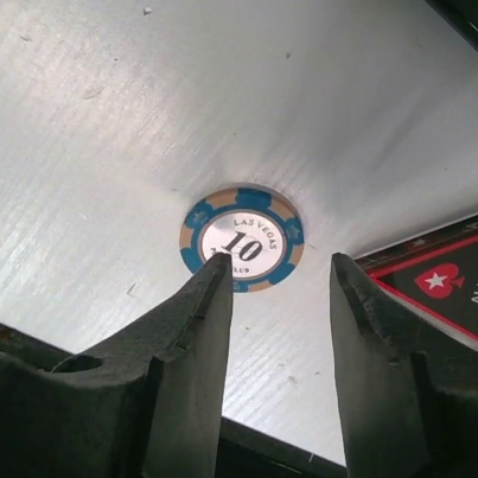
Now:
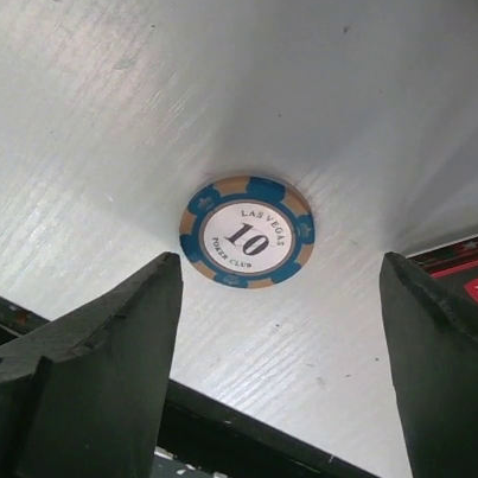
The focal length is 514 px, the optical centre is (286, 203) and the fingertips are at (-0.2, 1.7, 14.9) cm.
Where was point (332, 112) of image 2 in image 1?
[290, 126]
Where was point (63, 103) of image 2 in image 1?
[36, 132]
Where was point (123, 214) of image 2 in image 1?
[98, 230]
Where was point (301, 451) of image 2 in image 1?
[282, 451]
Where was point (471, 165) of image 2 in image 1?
[412, 169]
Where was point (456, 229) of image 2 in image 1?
[405, 228]
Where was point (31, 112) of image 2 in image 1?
[7, 141]
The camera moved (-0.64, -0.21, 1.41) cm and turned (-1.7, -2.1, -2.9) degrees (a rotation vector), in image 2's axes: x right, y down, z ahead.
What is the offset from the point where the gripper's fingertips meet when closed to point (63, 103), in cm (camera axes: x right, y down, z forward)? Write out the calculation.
In image 1: (36, 132)
Lens distortion: small
Corrected for the turn = (36, 132) rotated by (1.7, 2.1, 2.9) degrees = (62, 106)
Shift in y = 106 - 103 = 3 px, too small to triangulate
Depth ≈ 13.0 cm
Right of the camera = (x - centre x) × depth / focal length = (63 - 286) × 13.0 / 514 = -5.6 cm
Down from the camera = (y - centre y) × depth / focal length = (103 - 203) × 13.0 / 514 = -2.5 cm
From the fingertips = (right, down, depth) - fingertips = (-5.6, -2.5, 13.0) - (-0.2, 1.7, 14.9) = (-5.4, -4.2, -1.9) cm
Would the fingertips close on that exact spot? no
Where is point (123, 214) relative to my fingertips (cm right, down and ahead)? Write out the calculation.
In image 1: (98, 230)
Lens distortion: small
Corrected for the turn = (98, 230) rotated by (1.7, 2.1, 2.9) degrees = (119, 206)
Shift in y = 206 - 214 = -8 px, too small to triangulate
Depth ≈ 15.0 cm
Right of the camera = (x - centre x) × depth / focal length = (123 - 286) × 15.0 / 514 = -4.8 cm
Down from the camera = (y - centre y) × depth / focal length = (214 - 203) × 15.0 / 514 = 0.3 cm
From the fingertips = (right, down, depth) - fingertips = (-4.8, 0.3, 15.0) - (-0.2, 1.7, 14.9) = (-4.6, -1.4, 0.1) cm
Would the fingertips close on that exact spot? maybe
